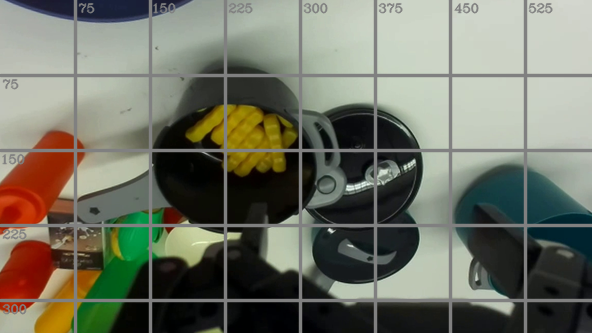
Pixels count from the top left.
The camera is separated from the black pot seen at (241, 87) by 0.257 m.
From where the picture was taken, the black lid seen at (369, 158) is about 0.351 m away.
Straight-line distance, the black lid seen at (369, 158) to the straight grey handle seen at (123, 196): 0.211 m.
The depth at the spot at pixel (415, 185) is 0.362 m.
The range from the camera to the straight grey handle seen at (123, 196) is 0.279 m.
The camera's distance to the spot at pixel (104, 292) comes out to 0.340 m.
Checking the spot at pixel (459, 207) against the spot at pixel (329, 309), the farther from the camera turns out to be the spot at pixel (459, 207).
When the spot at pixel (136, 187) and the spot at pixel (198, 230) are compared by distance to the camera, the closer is the spot at pixel (136, 187).
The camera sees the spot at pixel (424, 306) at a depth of 0.095 m.
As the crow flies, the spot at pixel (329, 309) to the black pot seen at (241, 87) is 0.198 m.
